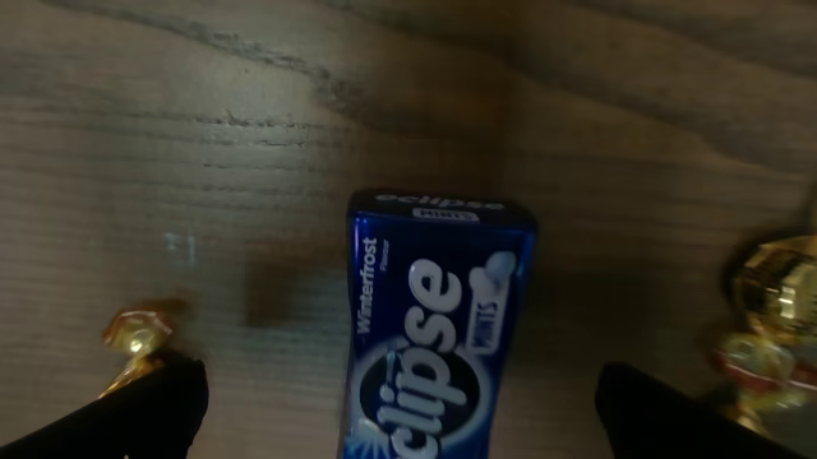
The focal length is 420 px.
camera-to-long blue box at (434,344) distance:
0.084 meters
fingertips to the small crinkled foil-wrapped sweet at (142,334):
0.070 meters
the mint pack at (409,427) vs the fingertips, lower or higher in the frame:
lower
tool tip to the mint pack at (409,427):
0.015 meters
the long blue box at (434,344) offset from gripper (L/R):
0.006 meters right
